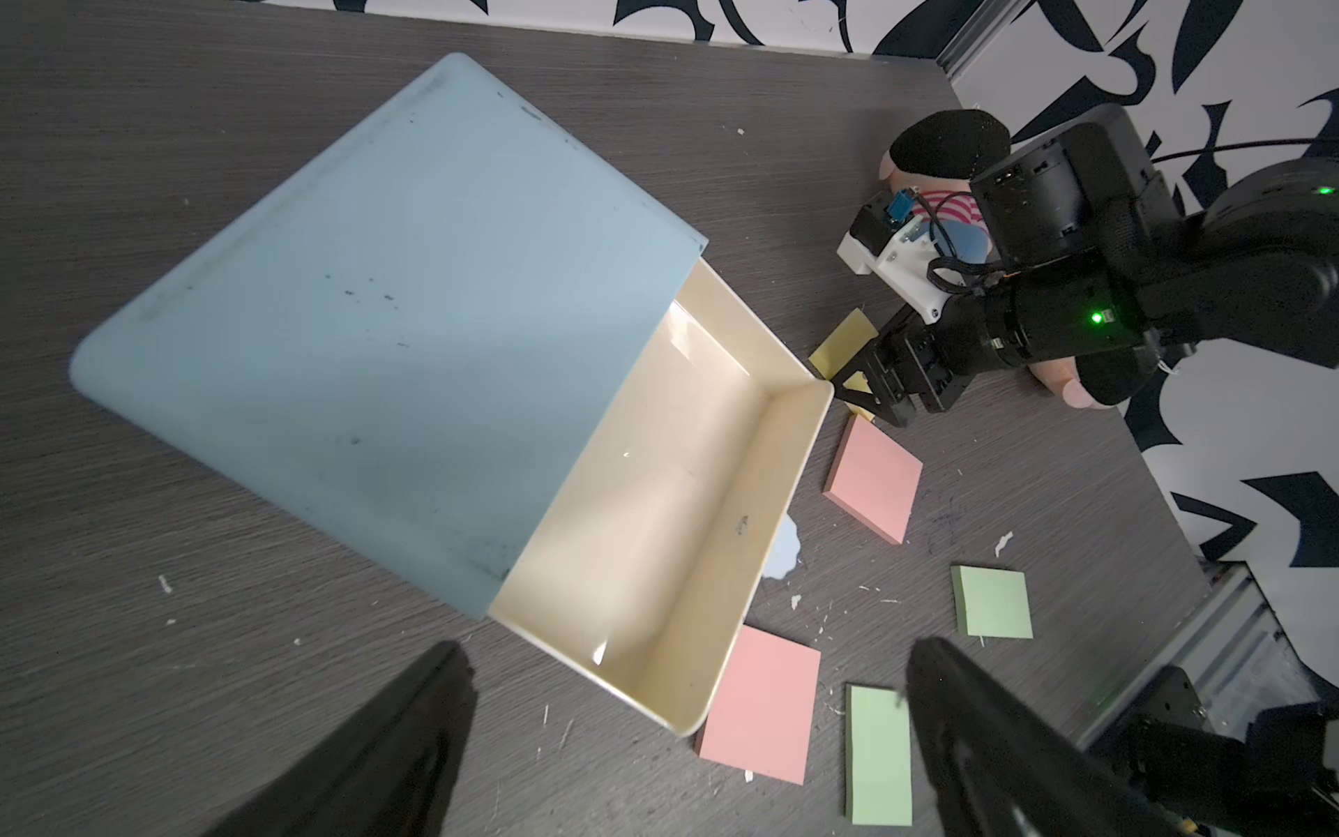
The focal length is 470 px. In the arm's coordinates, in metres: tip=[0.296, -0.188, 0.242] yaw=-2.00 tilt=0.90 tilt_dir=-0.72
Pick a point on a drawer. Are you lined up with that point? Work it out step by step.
Drawer: at (406, 291)
Spot straight below the gripper: (559, 623)
Offset right in the image: about -0.079 m
Offset up in the image: about 0.103 m
Image right, in the arm's axes = (cos(yaw), sin(yaw)) = (cos(-2.00), sin(-2.00)) = (-0.416, -0.909)
Image up, in the arm's axes = (-sin(yaw), cos(yaw)) = (0.909, -0.416)
Move = offset right * image right + offset up * image up = -0.079 * (-0.416, -0.909) + 0.103 * (0.909, -0.416) = (0.126, 0.029) m
New position = tip + move = (0.296, -0.188) + (0.126, 0.029) = (0.422, -0.159) m
Distance to move = sqrt(0.126^2 + 0.029^2) = 0.129 m
Lined up (within 0.02 m)? 0.129 >= 0.02, so no
